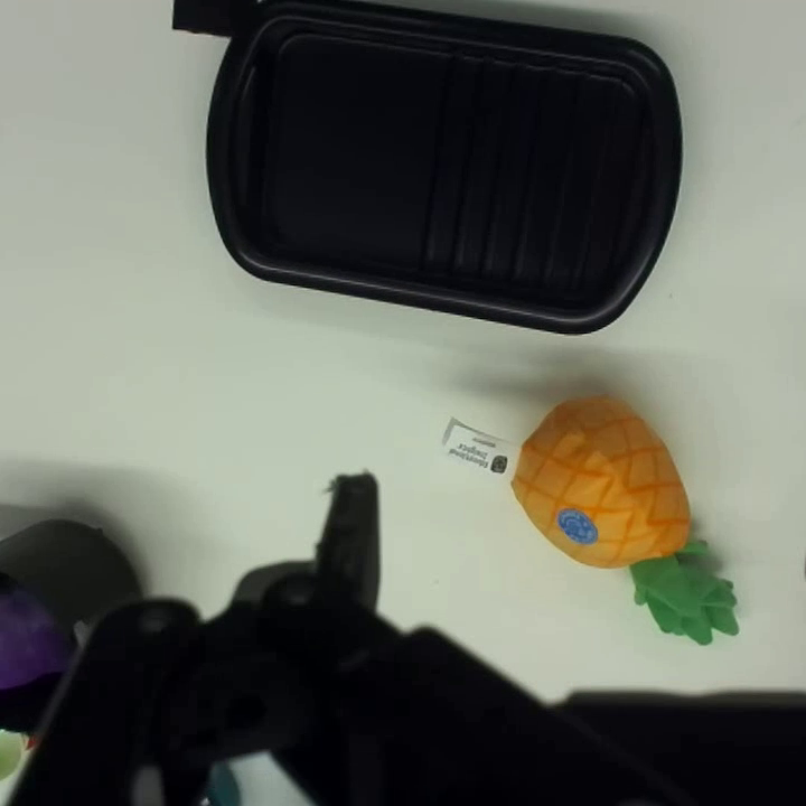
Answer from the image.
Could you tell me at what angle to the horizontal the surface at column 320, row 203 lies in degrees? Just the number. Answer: 2
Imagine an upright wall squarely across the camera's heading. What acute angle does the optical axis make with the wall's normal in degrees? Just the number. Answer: 72
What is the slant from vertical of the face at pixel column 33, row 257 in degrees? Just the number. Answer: 90
